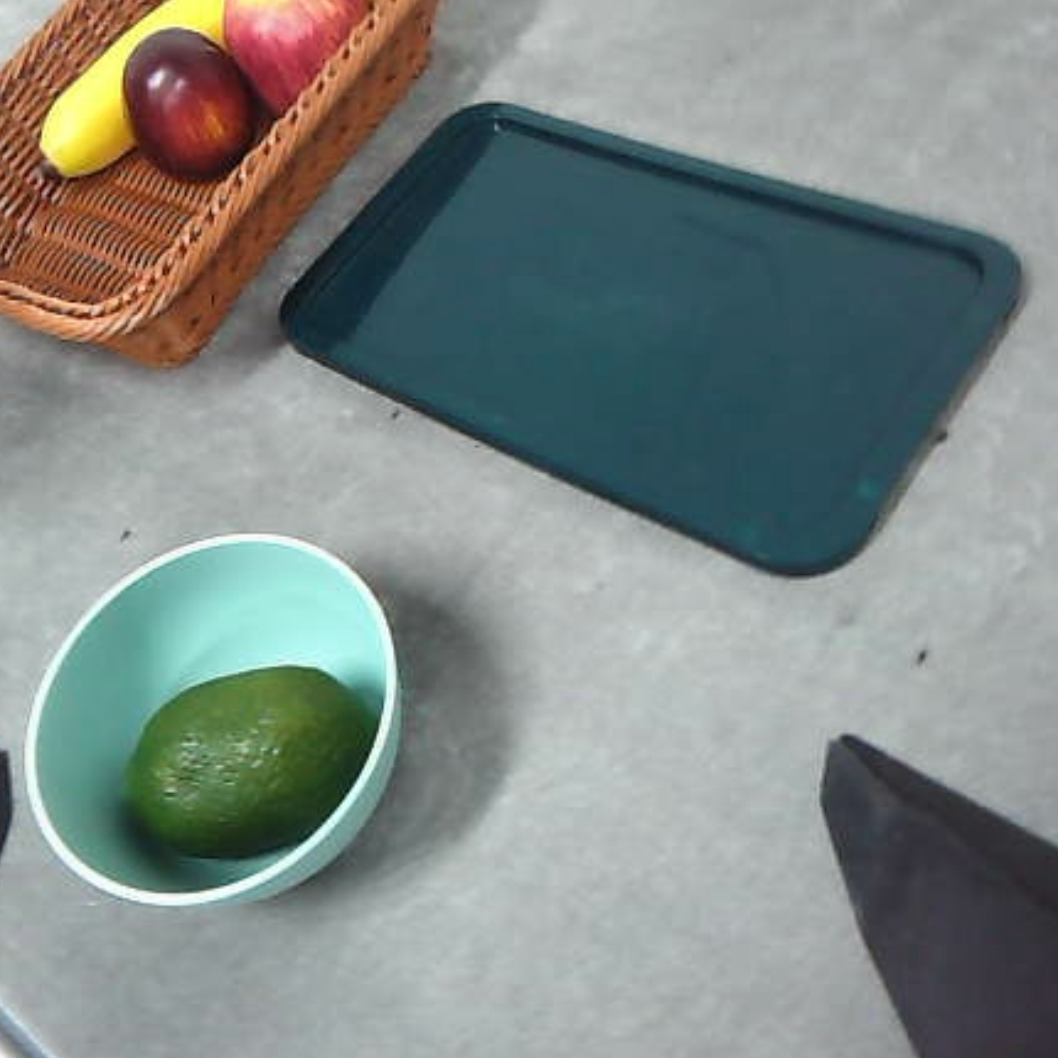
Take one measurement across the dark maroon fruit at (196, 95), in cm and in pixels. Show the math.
Physical size ≈ 6.0 cm
Edge pixels: (141, 151), (230, 62)
Size in pixels = √((230 - 141)² + (151 - 62)²) = 126 px
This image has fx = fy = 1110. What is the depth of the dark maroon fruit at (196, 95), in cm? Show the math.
Depth = focal length · physical size / size in pixels = 1110 · 6.0 / 126 = 52.9 cm
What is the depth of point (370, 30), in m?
0.498
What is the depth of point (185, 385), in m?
0.498
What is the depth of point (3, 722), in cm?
42.5
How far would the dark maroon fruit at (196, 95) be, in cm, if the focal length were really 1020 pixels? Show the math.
Depth = focal length · physical size / size in pixels = 1020 · 6.0 / 126 = 48.6 cm
